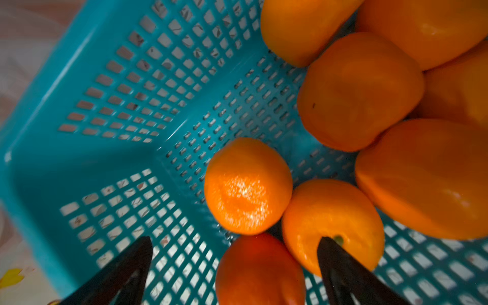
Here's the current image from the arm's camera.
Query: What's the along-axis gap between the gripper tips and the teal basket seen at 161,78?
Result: 81 millimetres
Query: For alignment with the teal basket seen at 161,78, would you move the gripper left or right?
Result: left
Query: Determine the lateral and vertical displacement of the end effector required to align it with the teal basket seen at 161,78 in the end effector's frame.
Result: left by 60 millimetres, up by 74 millimetres
